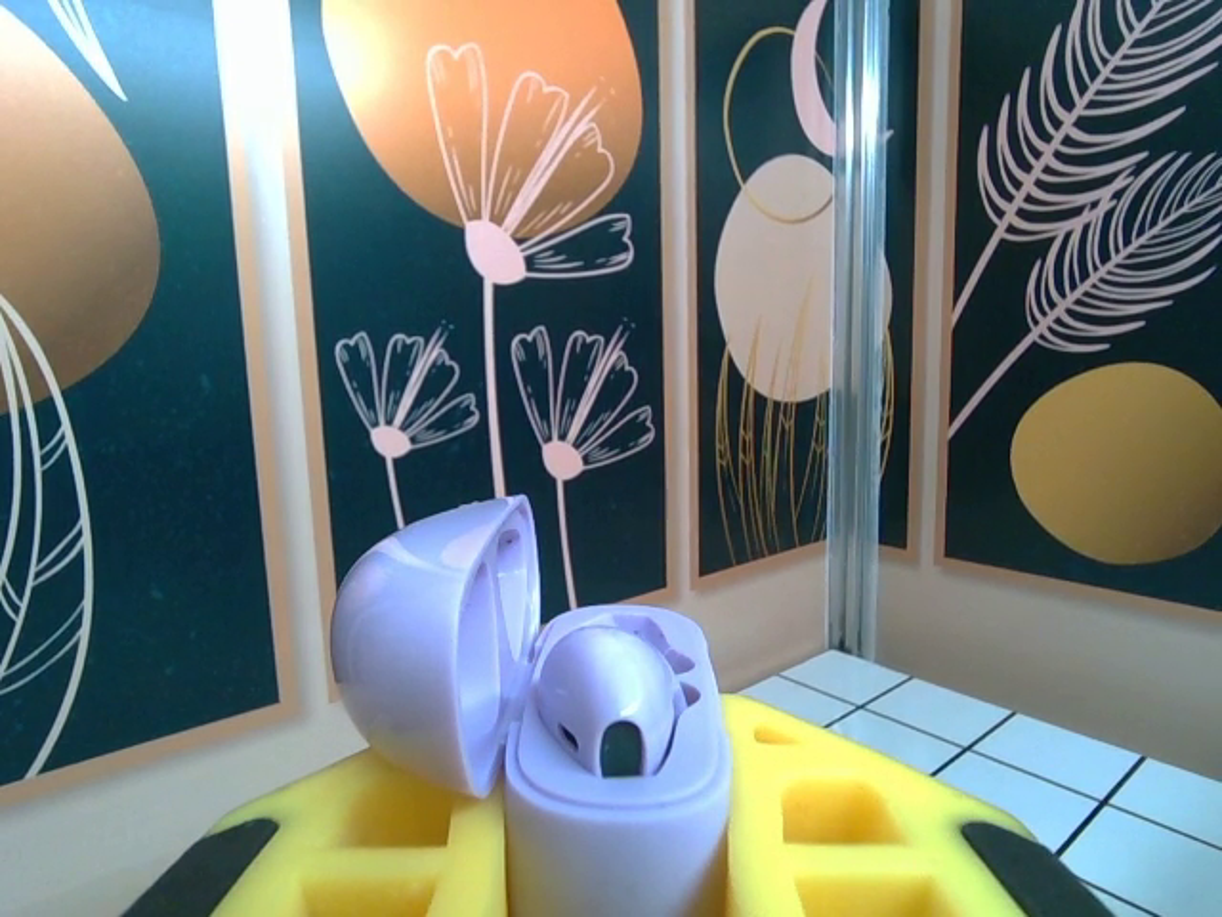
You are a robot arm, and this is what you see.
(1) Would you mind estimating how wide the purple earbud located at (608, 692) is, in centimetres?
Solution: About 1.4 cm.
